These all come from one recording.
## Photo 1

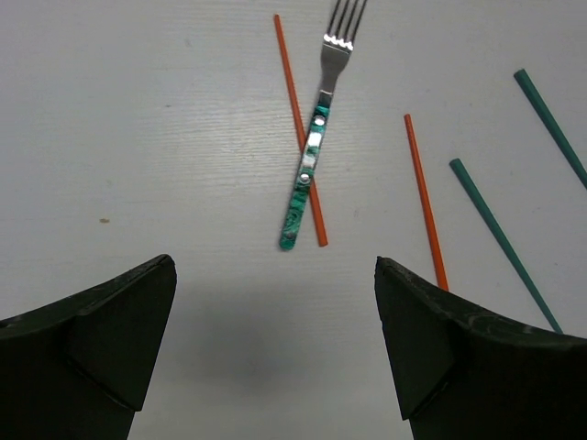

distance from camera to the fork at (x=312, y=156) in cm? 27.9 cm
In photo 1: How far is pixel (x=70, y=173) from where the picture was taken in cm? 27.1 cm
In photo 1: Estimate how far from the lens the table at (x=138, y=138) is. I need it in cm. 27.5 cm
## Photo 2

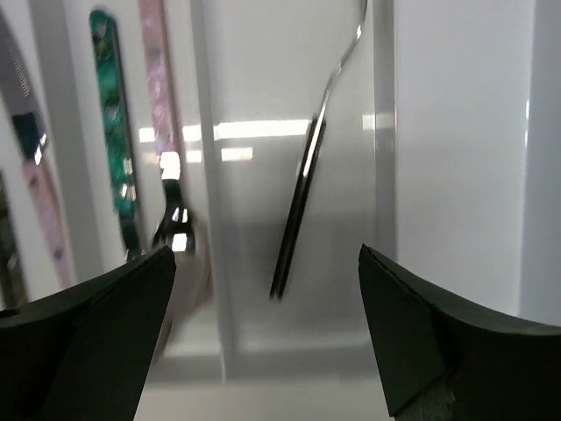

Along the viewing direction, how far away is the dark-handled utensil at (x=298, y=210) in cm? 21.2 cm
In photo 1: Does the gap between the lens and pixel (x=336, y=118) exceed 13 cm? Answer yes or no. yes
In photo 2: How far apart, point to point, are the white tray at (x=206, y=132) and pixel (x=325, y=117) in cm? 7.2 cm
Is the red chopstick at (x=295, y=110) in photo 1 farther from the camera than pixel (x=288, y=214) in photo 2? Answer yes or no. yes
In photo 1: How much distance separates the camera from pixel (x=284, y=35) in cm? 28.5 cm
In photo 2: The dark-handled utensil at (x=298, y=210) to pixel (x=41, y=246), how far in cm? 16.6 cm
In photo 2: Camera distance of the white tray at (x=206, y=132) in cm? 20.7 cm
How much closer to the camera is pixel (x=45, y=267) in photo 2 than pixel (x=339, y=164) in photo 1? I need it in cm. 7.4 cm
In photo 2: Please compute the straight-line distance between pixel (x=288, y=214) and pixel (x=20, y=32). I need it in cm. 18.8 cm
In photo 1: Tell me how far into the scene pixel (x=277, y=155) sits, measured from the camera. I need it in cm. 28.8 cm
